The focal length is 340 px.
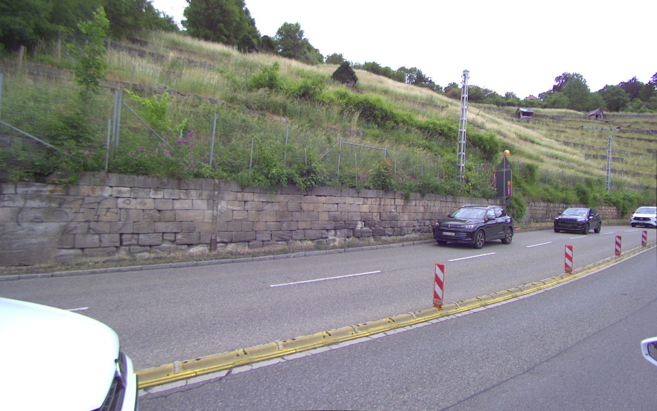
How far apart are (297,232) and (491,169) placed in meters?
15.7

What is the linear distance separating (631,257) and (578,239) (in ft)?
19.3

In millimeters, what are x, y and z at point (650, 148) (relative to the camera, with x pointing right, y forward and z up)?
(63886, 67419, 11493)

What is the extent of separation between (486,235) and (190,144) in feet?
37.9

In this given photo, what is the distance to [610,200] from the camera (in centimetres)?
3534

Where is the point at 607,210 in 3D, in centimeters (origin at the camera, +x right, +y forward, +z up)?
(2827, 3451, -24)

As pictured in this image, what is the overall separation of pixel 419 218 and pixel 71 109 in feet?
42.6

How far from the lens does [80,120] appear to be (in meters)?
8.88

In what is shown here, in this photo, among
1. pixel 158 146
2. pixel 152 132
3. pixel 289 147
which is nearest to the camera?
pixel 158 146

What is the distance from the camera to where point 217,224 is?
9.86m

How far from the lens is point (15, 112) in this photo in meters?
9.17

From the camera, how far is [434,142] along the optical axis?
80.9 ft

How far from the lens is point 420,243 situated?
45.6 feet

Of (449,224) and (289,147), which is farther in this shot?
(449,224)

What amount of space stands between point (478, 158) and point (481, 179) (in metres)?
3.96

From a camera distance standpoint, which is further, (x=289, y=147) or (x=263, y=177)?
(x=289, y=147)

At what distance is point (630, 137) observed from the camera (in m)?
74.3

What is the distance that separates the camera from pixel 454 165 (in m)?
19.6

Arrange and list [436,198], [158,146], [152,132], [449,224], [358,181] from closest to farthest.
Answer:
[158,146] → [152,132] → [358,181] → [449,224] → [436,198]

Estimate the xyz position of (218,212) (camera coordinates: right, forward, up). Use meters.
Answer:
(-3.29, 9.83, -0.12)

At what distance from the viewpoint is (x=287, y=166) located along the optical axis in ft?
40.0

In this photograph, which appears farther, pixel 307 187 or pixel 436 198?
pixel 436 198

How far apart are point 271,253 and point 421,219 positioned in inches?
313
